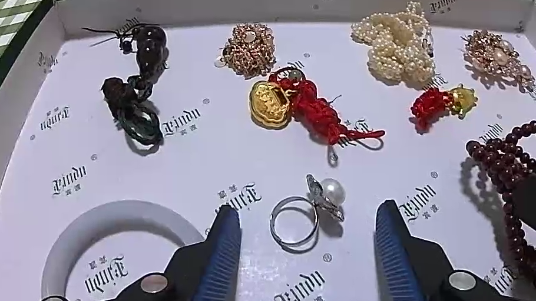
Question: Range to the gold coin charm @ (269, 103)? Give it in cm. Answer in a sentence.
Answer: The depth of the gold coin charm @ (269, 103) is 15.6 centimeters.

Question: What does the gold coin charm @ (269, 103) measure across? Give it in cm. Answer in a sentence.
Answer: The breadth of the gold coin charm @ (269, 103) is about 1.8 centimeters.

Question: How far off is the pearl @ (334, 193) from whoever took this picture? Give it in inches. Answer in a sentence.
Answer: In camera coordinates, the pearl @ (334, 193) has a depth of 5.2 inches.

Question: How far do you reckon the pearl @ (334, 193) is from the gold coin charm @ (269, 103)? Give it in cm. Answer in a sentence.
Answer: A straight line from the pearl @ (334, 193) to the gold coin charm @ (269, 103) would be 4.9 centimeters long.

